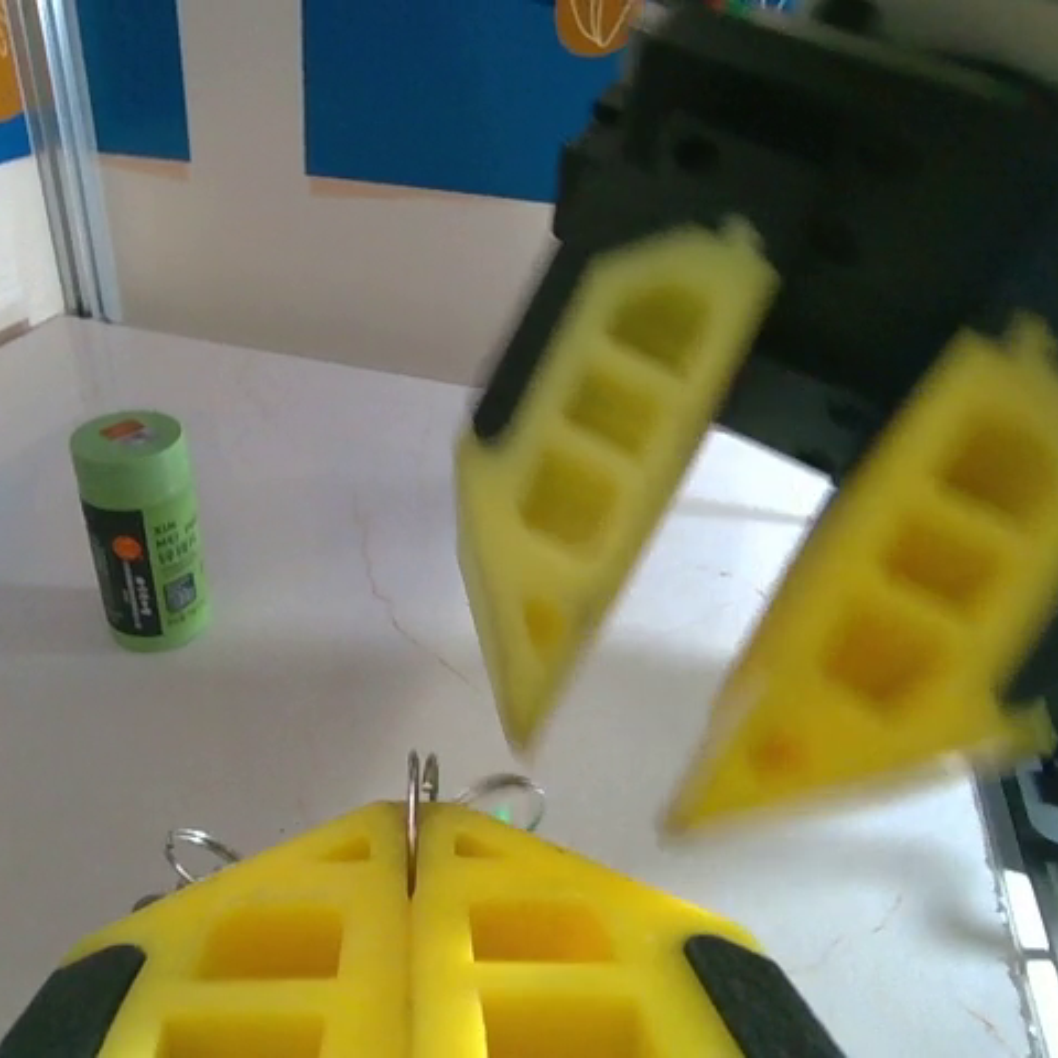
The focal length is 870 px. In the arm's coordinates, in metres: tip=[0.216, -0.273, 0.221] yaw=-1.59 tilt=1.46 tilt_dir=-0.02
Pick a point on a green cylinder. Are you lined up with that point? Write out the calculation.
Green cylinder: at (126, 452)
Where the gripper would land if lowered vertically: below the picture
Error right in the picture ~ -0.121 m
Error up in the picture ~ 0.270 m
Picture right, in the arm's axes = (cos(yaw), sin(yaw)) = (cos(-1.59), sin(-1.59)) = (-0.019, -1.000)
Picture up, in the arm's axes = (-sin(yaw), cos(yaw)) = (1.000, -0.019)
Move = error right * picture right + error up * picture up = -0.121 * (-0.019, -1.000) + 0.270 * (1.000, -0.019) = (0.272, 0.116) m
Goal = tip + move = (0.216, -0.273) + (0.272, 0.116) = (0.488, -0.157) m
Length of the move = sqrt(0.272**2 + 0.116**2) = 0.296 m
Lined up (within 0.02 m)? 0.296 >= 0.02, so no
